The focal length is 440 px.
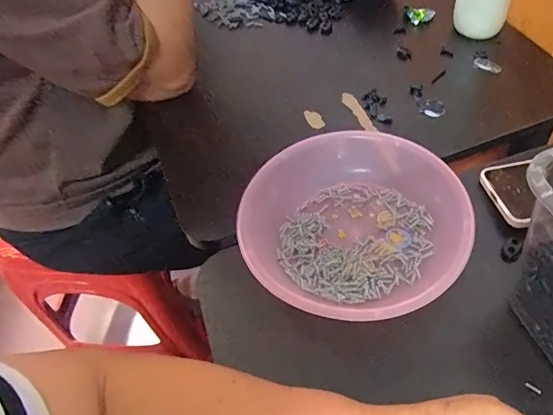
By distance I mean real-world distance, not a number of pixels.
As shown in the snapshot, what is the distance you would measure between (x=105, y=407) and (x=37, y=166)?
385mm

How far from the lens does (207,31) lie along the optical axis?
62.2cm

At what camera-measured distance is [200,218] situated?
0.68 meters

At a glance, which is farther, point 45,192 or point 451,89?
point 45,192

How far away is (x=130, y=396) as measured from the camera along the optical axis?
0.28 m

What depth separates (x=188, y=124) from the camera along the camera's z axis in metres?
0.61

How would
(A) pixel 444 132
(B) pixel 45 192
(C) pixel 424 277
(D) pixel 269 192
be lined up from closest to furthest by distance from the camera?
1. (C) pixel 424 277
2. (D) pixel 269 192
3. (A) pixel 444 132
4. (B) pixel 45 192

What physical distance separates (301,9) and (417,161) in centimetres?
32.7

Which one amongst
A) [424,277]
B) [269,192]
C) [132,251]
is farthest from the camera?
[132,251]

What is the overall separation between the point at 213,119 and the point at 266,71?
9.5 centimetres

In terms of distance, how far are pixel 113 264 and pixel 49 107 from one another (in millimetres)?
253

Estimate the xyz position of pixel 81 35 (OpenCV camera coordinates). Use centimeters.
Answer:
(-16.8, -15.3, 44.0)

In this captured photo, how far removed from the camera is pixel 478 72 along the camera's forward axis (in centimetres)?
52.8

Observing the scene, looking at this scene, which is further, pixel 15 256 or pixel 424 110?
pixel 15 256

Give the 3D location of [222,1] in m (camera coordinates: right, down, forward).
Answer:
(-0.068, -0.285, 0.646)

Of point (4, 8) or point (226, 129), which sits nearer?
point (4, 8)

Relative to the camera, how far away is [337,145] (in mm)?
412

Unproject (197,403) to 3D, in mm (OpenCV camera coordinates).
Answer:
(-44, 117, 269)

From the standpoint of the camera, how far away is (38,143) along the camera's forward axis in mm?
556

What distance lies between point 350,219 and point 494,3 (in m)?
0.34

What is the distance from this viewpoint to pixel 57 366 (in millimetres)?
286

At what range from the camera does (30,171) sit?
1.904 feet
